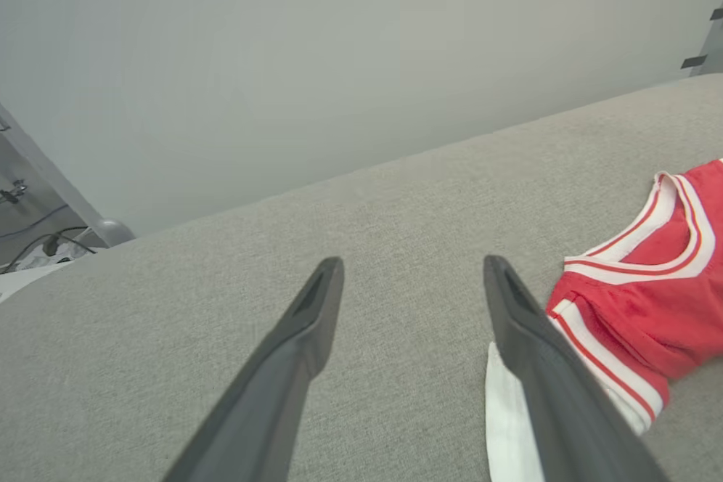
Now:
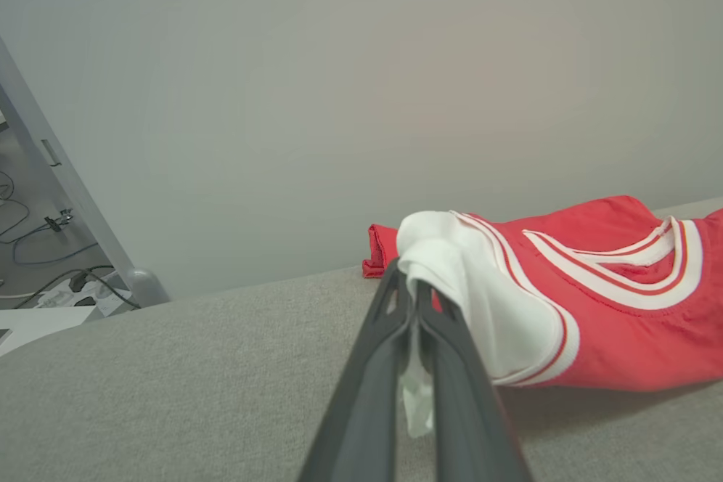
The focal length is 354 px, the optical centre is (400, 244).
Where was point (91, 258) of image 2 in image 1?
[57, 224]
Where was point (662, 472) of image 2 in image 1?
hidden
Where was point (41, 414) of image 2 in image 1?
[55, 326]
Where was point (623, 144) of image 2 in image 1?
[542, 50]
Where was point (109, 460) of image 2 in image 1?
[118, 343]
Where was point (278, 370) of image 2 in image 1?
[238, 268]
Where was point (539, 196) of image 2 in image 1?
[470, 109]
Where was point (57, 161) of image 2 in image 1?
[6, 125]
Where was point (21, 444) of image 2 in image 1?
[45, 348]
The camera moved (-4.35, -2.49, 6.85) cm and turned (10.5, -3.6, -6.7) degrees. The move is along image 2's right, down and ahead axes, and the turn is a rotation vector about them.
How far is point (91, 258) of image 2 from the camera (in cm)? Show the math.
Same point in image 1: (57, 224)
Lens distortion: too large to triangulate
Depth ~ 100.4 cm
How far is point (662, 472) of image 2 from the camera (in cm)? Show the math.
Same point in image 1: hidden, so can't triangulate
Depth ~ 18.1 cm
